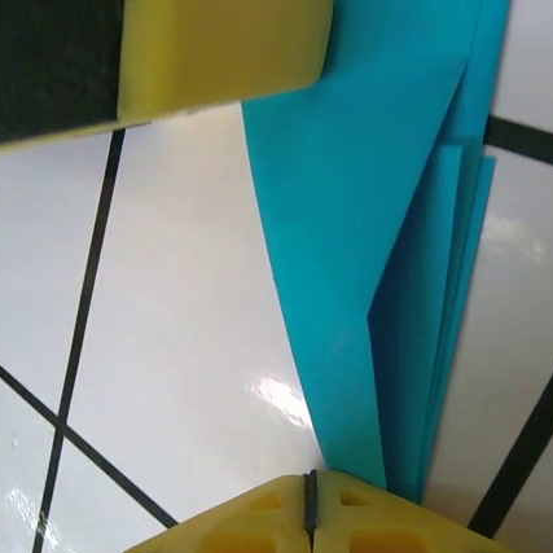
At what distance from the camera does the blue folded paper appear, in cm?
7.9

